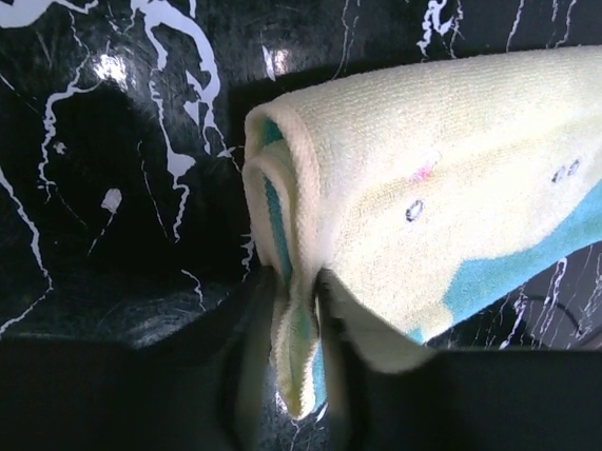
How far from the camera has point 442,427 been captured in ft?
0.102

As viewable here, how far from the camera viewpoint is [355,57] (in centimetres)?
13.8

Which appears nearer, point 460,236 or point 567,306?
point 460,236

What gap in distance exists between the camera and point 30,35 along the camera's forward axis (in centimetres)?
8.8

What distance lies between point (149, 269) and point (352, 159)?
0.228 ft

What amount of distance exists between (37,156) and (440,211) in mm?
139

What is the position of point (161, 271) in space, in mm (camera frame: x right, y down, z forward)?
(-43, 14, 128)

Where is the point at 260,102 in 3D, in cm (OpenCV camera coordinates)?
(-1.2, -3.7, 12.5)

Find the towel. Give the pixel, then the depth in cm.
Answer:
(464, 171), 16.4 cm

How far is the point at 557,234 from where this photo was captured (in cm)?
23.9

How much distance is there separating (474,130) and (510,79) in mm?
27

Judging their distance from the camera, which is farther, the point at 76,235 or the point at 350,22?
the point at 350,22

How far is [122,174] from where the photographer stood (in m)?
0.110

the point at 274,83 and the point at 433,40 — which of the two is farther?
the point at 433,40

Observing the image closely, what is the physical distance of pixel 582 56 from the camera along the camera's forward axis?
18.5 centimetres

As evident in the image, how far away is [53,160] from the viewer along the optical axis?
0.326 feet

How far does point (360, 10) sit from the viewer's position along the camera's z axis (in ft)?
0.433

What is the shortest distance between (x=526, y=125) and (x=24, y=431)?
0.190m
